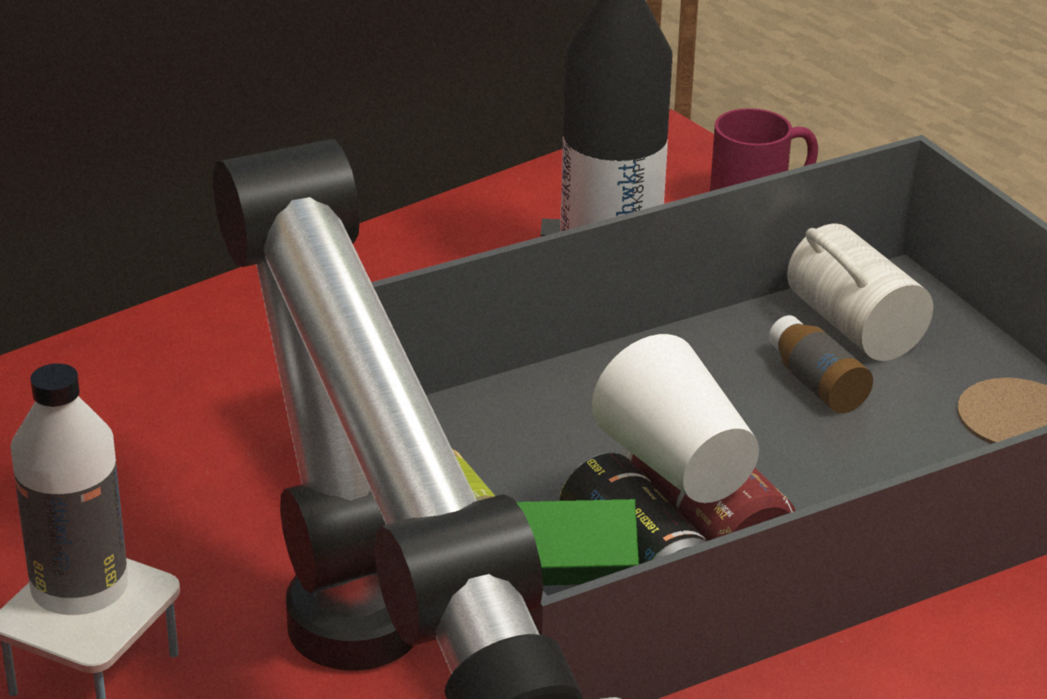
Q: Estimate how far from the lens the bottle located at (821, 364) is. [centimetres]
A: 181
Q: Estimate the real-world distance between the bottle located at (821, 364) and the spot at (703, 460). [centimetres]
A: 28
Q: Would the cup located at (675, 418) be farther from the viewpoint than the mug located at (860, 291)?
A: no
